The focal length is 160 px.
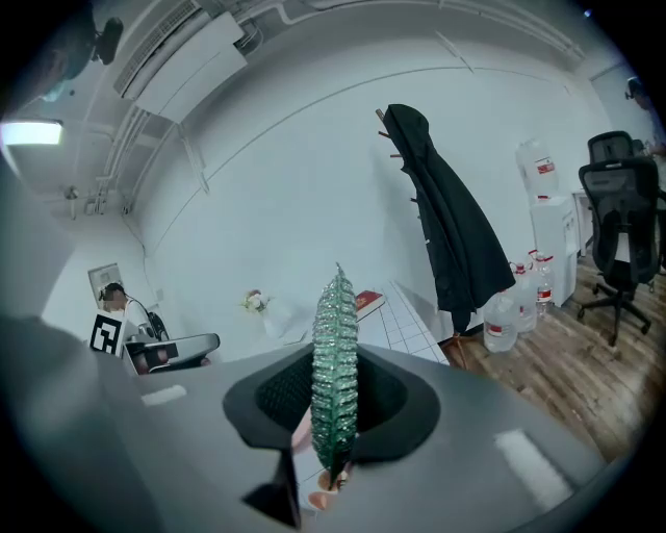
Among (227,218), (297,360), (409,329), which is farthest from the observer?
(227,218)

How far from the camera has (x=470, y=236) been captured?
1.752 feet

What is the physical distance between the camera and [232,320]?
1.34 m

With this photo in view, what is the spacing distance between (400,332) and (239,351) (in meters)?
1.69

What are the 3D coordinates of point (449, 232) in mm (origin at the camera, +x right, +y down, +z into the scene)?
(487, -146, 561)

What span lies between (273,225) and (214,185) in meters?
0.70

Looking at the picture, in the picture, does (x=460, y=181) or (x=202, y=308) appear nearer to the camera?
(x=460, y=181)

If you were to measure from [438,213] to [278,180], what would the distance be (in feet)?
3.25

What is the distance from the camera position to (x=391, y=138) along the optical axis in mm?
625

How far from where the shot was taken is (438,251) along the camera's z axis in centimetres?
62.6

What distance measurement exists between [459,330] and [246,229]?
1.50 meters

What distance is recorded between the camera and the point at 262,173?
986mm

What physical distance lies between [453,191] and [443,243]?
0.23 metres

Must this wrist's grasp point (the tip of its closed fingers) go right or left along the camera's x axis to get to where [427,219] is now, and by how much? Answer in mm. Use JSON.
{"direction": "right", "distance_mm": 434}

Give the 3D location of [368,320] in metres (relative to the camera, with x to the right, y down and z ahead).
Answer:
(0.165, 0.235, 0.676)

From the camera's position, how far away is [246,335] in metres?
1.36

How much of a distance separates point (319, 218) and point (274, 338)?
31.95 inches

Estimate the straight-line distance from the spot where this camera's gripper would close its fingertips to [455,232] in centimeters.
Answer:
70.6

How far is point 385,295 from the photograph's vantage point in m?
0.83

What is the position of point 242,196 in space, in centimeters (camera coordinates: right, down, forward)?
(-67.6, -54.3, 104.7)

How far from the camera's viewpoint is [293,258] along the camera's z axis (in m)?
1.09

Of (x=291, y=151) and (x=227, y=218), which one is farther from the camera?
(x=227, y=218)

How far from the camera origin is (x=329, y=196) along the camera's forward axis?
0.95 m

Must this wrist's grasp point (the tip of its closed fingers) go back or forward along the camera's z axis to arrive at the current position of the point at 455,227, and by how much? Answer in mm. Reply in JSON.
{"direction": "forward", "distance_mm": 440}

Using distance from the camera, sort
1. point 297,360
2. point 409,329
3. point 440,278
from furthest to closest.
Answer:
point 440,278, point 409,329, point 297,360

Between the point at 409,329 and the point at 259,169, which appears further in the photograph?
the point at 259,169

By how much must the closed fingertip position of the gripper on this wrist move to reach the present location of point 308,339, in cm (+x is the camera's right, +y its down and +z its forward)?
(-10.8, 30.0, 62.0)
